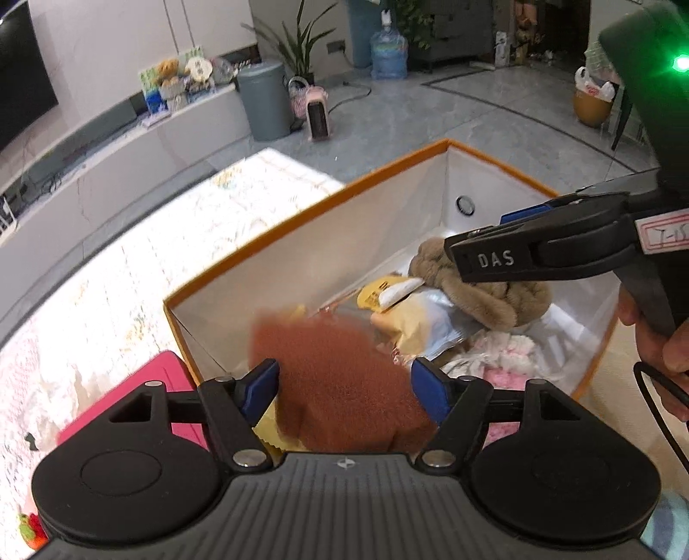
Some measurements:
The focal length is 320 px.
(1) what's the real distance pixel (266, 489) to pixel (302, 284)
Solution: 211 millimetres
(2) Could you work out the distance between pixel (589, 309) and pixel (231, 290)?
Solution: 304 millimetres
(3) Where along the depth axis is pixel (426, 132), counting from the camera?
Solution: 1346 millimetres
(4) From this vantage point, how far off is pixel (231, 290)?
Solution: 212 millimetres
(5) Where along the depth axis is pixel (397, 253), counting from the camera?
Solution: 320 millimetres
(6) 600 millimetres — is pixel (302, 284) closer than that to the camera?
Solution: yes
